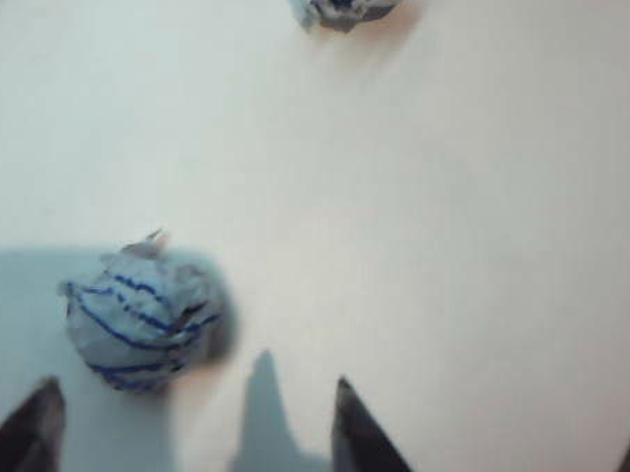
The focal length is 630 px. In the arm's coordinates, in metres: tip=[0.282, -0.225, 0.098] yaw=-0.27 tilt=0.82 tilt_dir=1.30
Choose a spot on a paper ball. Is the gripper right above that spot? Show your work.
Paper ball: at (139, 314)
Going straight down, the gripper lands at: (217, 386)
Gap right in the picture ≈ -0.016 m
Gap up in the picture ≈ 0.015 m
Picture right, in the arm's axes = (cos(yaw), sin(yaw)) = (cos(-0.27), sin(-0.27)) = (0.964, -0.267)
Picture up, in the arm's axes = (-sin(yaw), cos(yaw)) = (0.267, 0.964)
Move = gap right × picture right + gap up × picture up = -0.016 × (0.964, -0.267) + 0.015 × (0.267, 0.964) = (-0.011, 0.019) m
Target = tip + move = (0.282, -0.225) + (-0.011, 0.019) = (0.271, -0.206) m
Length of the move = √((-0.011)² + 0.019²) = 0.022 m
Lined up (within 0.02 m)? 0.022 ≥ 0.02, so no
